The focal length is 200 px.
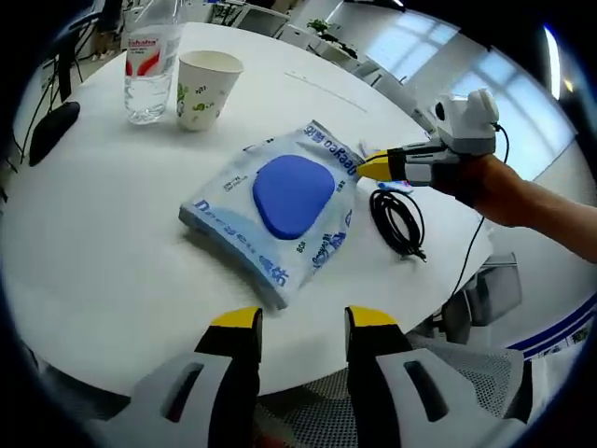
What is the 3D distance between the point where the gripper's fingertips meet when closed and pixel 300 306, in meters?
0.032

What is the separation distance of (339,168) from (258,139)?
0.107 meters

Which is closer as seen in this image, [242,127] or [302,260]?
[302,260]

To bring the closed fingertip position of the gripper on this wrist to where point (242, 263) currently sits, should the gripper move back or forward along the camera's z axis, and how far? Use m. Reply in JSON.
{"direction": "forward", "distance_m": 0.019}

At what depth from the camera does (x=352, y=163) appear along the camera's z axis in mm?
242

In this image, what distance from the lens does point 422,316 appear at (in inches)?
8.61

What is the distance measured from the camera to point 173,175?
0.143 m

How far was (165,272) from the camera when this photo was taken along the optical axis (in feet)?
0.362

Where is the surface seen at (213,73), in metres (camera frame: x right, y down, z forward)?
(-0.078, -0.128, 0.119)

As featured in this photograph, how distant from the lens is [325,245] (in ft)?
0.594

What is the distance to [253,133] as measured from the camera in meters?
0.219

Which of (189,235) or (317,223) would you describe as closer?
(189,235)

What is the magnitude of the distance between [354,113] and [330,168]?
0.327 meters

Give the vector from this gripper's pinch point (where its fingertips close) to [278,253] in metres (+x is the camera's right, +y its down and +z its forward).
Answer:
(-0.018, -0.026, 0.028)

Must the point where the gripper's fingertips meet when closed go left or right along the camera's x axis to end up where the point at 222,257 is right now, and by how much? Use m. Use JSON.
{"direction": "left", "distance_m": 0.059}

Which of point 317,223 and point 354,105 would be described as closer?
point 317,223

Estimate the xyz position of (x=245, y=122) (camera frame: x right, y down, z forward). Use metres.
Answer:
(-0.076, -0.129, 0.223)

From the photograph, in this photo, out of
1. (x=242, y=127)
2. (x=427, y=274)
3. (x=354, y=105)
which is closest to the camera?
(x=242, y=127)

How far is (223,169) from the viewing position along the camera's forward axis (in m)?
0.169

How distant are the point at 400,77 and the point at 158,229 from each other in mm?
3830

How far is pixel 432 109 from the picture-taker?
206.1 cm

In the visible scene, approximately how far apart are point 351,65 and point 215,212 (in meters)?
3.499

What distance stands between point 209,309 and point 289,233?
88mm

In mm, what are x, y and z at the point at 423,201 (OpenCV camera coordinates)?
(284, -51, 407)

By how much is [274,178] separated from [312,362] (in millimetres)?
167

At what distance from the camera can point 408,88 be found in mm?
2332

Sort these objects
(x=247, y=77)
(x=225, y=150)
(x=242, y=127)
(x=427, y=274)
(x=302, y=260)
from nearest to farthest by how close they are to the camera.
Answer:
(x=302, y=260)
(x=225, y=150)
(x=242, y=127)
(x=427, y=274)
(x=247, y=77)
